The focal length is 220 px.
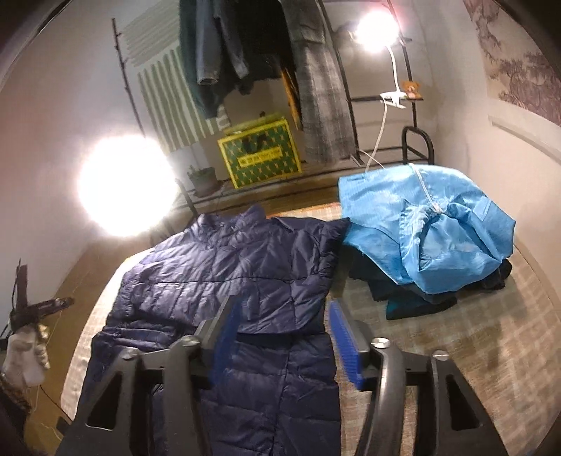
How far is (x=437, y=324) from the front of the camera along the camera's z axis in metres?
0.227

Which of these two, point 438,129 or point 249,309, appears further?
point 438,129

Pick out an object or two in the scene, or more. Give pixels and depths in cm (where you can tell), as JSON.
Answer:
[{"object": "clip lamp", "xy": [377, 31]}, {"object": "light blue garment", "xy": [420, 228], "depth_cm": 26.9}, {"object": "yellow-green box", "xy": [259, 154], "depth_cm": 92.6}, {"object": "clothes rack", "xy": [346, 87], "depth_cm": 75.2}]

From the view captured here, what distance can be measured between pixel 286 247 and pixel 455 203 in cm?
33.2

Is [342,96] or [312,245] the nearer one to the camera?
[312,245]

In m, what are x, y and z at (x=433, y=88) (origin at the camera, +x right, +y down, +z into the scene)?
(1.005, -1.031, 0.883)

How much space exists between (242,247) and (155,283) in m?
0.239

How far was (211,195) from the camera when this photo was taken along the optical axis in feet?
3.665

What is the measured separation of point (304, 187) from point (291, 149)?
1.389 feet

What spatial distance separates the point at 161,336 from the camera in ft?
1.057

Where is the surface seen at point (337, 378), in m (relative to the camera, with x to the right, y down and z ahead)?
(0.067, 0.165, 0.220)

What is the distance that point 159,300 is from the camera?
40.1 centimetres

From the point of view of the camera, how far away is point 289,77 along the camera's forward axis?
0.693 metres

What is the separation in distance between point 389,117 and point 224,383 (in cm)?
156.3

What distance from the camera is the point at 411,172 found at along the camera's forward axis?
387 mm

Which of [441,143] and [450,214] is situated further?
[441,143]

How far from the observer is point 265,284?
36.4 centimetres

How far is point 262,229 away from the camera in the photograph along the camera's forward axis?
1.596 feet
